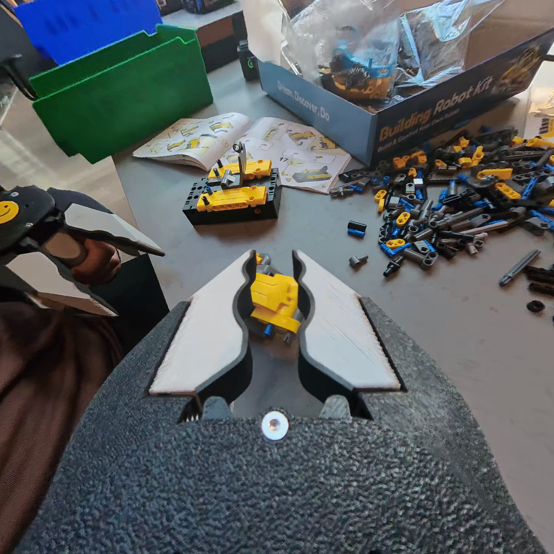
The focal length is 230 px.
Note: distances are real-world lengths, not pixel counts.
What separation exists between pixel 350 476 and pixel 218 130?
42.5 cm

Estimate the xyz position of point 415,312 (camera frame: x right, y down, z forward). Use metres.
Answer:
(0.103, 0.027, 0.173)

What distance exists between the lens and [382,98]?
33.0 cm

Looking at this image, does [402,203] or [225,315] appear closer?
[225,315]

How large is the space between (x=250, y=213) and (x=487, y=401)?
0.786 feet

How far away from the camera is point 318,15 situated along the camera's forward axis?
288 millimetres

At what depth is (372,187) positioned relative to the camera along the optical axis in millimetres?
246

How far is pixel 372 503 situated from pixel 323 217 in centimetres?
22.9

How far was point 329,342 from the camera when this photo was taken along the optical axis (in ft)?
0.251

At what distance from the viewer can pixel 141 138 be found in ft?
1.454

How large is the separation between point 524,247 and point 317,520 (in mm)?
246

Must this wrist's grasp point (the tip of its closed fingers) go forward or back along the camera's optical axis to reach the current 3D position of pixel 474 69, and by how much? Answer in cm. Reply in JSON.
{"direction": "forward", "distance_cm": 7.8}

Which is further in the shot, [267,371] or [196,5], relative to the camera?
[196,5]

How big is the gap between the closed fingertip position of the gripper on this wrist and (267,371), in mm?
86

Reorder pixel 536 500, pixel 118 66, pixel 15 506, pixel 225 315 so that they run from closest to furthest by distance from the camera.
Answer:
pixel 225 315
pixel 536 500
pixel 15 506
pixel 118 66

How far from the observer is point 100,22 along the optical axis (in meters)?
0.525

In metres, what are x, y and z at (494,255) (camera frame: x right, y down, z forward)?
(0.174, -0.017, 0.185)

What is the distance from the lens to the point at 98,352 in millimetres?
271

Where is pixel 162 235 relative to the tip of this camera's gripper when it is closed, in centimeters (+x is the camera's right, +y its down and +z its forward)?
(-13.8, -3.7, 12.8)

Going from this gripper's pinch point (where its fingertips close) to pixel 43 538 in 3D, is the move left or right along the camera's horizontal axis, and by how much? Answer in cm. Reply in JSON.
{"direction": "left", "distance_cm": 4.0}

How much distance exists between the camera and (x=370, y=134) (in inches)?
9.50

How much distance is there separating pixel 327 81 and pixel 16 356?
46.3 cm

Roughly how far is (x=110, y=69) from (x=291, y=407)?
20.46 inches

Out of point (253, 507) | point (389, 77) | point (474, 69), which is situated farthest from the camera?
point (389, 77)

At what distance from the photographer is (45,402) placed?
204 mm

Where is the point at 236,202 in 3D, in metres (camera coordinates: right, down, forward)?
(-0.041, -0.075, 0.234)

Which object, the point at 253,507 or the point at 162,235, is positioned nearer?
the point at 253,507
